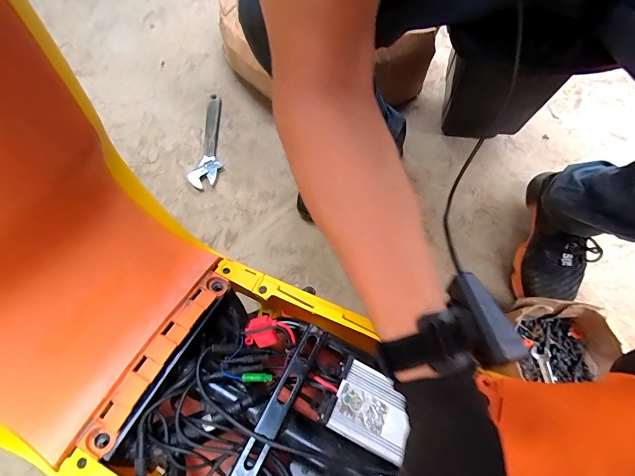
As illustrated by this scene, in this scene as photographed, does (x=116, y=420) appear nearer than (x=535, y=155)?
Yes

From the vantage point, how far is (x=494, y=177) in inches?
28.80

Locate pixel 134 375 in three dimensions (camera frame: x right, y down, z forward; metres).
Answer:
(-0.173, 0.130, 0.314)

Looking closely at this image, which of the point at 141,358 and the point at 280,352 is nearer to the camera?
the point at 141,358

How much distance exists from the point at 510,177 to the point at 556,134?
0.172 meters

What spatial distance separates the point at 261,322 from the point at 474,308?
0.701 feet

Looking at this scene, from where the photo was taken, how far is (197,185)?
75.7cm

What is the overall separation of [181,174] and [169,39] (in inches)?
20.93

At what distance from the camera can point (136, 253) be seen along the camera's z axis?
0.311 metres

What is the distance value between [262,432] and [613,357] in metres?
0.544

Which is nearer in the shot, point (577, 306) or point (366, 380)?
point (366, 380)

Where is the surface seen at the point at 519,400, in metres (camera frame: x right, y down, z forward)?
(0.184, 0.147, 0.303)

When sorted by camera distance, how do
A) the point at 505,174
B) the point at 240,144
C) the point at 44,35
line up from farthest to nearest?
the point at 240,144 > the point at 505,174 > the point at 44,35

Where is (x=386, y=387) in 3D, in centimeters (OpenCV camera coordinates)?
(7.0, 15.3, 34.0)

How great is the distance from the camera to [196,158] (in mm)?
801

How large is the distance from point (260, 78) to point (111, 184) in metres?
0.501

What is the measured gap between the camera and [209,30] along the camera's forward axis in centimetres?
101.7

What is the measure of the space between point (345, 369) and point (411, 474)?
128mm

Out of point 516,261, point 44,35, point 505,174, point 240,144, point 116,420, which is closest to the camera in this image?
point 44,35

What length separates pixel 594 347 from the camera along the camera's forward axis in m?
0.534

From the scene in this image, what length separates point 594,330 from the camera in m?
0.540

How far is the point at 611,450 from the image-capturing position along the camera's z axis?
0.227 meters

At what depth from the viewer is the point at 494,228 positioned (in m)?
0.682
